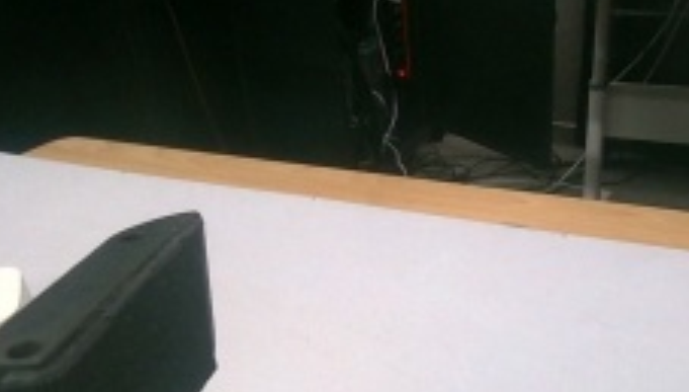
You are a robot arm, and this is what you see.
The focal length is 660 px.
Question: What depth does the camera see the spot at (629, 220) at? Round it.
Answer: About 0.49 m

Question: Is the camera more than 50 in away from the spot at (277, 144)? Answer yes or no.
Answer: Yes

